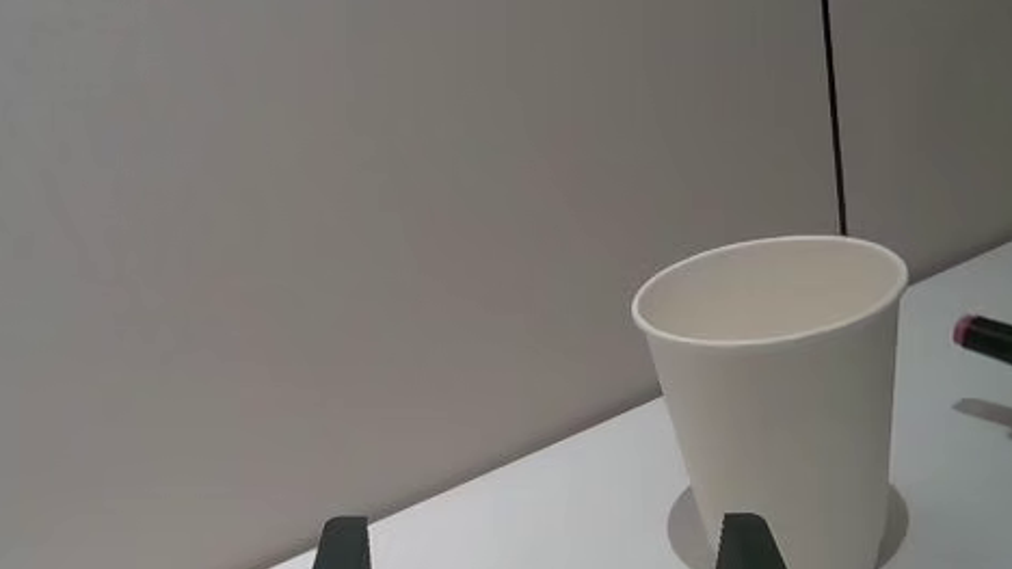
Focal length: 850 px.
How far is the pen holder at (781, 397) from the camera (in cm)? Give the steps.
Actual span ≈ 7.3 cm
Edges: (666, 405), (891, 421)
Apparent span = √((891 − 666)² + (421 − 405)²) = 226 px
Depth = focal length × actual span ÷ apparent span = 850 × 7.3 ÷ 226 = 27.5 cm
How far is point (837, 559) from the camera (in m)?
0.298
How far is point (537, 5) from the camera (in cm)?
37.9
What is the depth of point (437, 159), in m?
0.385
